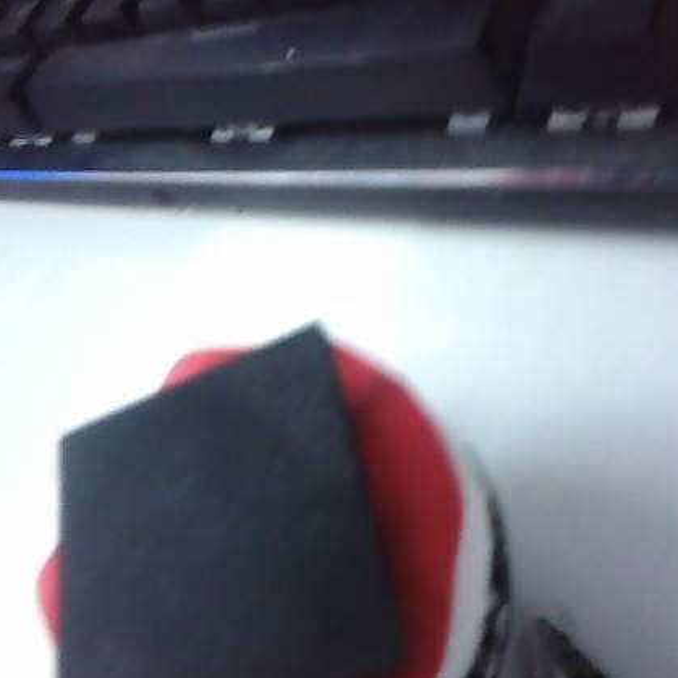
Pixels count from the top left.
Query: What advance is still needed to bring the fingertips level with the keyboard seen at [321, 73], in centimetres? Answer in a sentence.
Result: For the fingertips to be even with the keyboard seen at [321, 73], the arm must advance 7.2 cm.
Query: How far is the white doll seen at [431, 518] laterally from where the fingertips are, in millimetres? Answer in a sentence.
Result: The left-right offset of the white doll seen at [431, 518] with respect to the end effector is 21 mm right.
